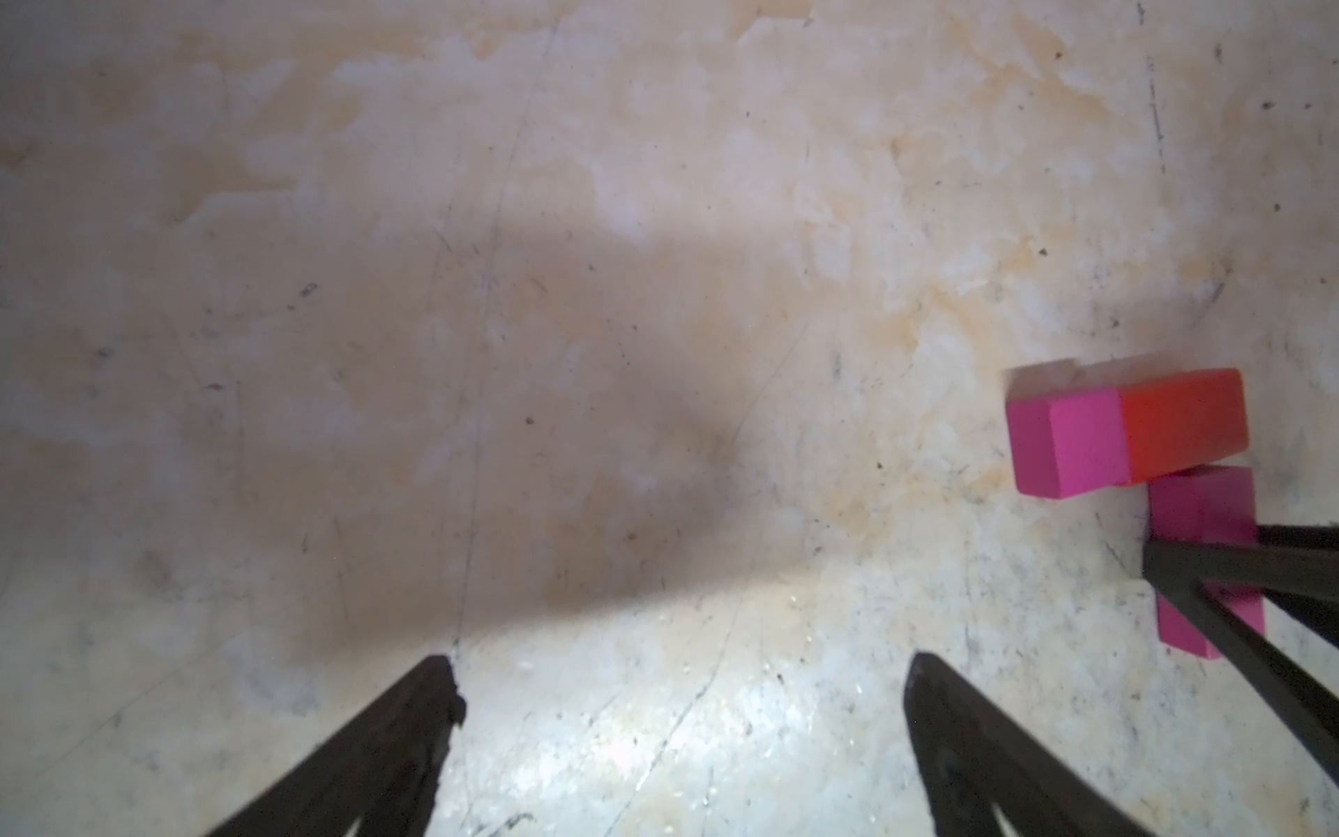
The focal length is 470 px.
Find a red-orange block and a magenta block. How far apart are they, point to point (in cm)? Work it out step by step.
Red-orange block: at (1183, 413), depth ~ 15.9 cm
Magenta block: at (1067, 431), depth ~ 14.7 cm
Difference across the image ~ 5.0 cm
Depth difference = 15.9 - 14.7 = 1.2 cm
Straight-line distance = sqrt(difference across the image**2 + depth difference**2) = sqrt(5.0**2 + 1.2**2) = 5.1 cm
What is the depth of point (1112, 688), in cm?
17.0
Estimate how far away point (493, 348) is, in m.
0.121
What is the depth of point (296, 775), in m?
0.065
